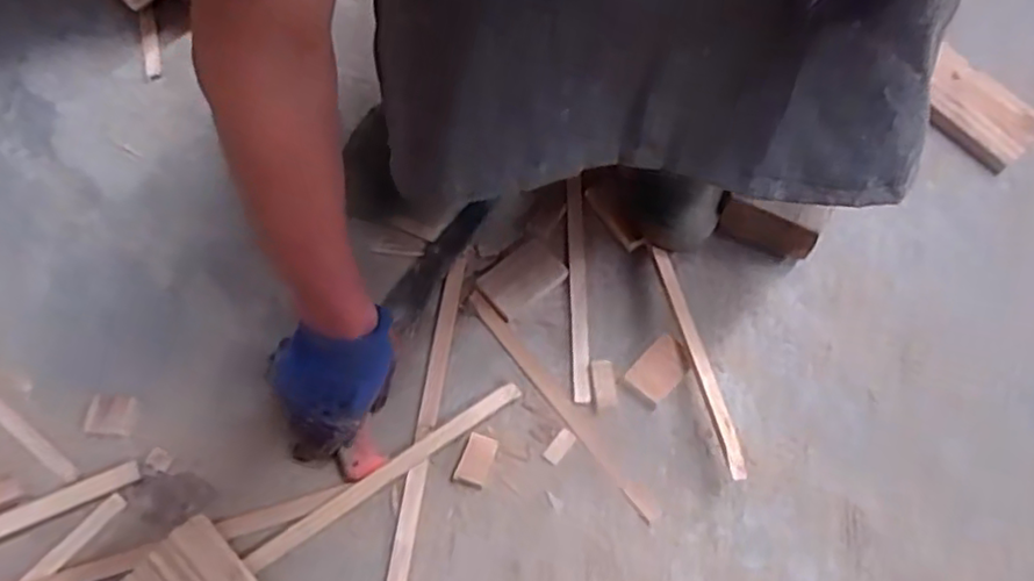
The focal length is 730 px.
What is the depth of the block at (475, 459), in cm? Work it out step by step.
Edge pixels: (485, 435), (467, 484)
Actual size ≈ 4.8 cm
Apparent size = √((485 − 467)² + (484 − 435)²) = 52 px
Distance = focal length × actual size / apparent size = 730 × 4.8 / 52 = 67.4 cm
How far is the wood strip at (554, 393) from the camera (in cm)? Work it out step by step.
Edge pixels: (472, 292), (656, 519)
Actual size ≈ 28.1 cm
Apparent size = √((656 − 472)² + (519 − 292)²) = 292 px
Distance = focal length × actual size / apparent size = 730 × 28.1 / 292 = 70.2 cm
